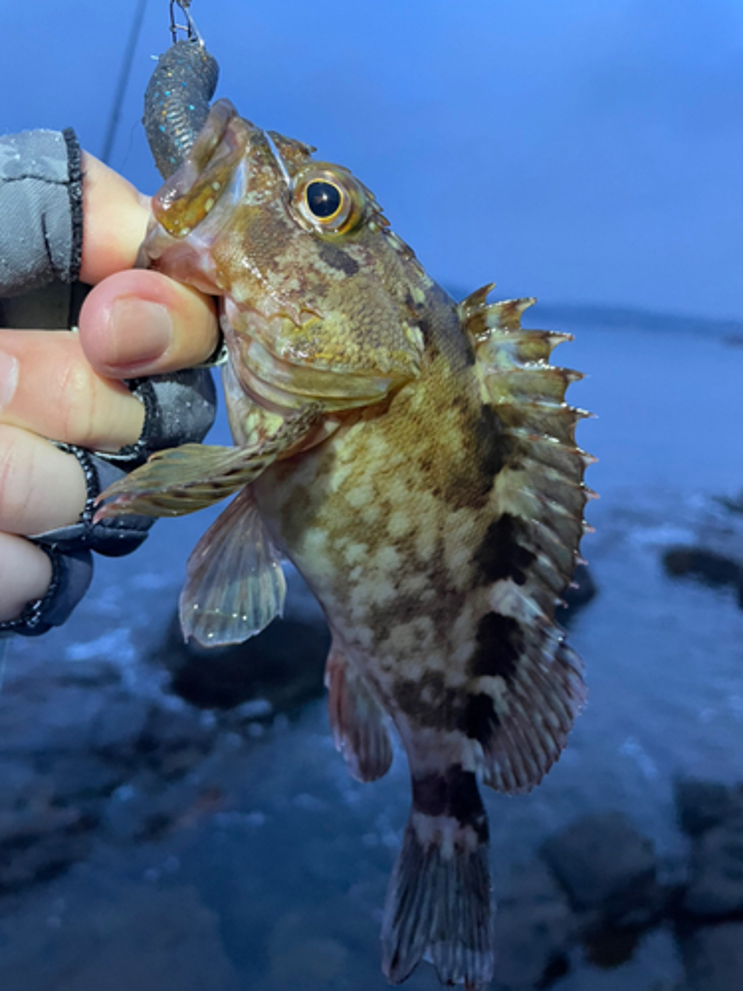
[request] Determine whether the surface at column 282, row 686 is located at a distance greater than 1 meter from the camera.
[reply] yes
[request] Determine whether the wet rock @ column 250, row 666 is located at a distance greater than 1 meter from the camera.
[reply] yes
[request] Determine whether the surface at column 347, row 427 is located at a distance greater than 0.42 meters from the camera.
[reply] yes
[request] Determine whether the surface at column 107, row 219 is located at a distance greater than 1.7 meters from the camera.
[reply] no
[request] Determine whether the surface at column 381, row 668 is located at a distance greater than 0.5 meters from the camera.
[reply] yes
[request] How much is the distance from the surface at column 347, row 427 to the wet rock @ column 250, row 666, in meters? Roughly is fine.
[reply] 1.54 meters
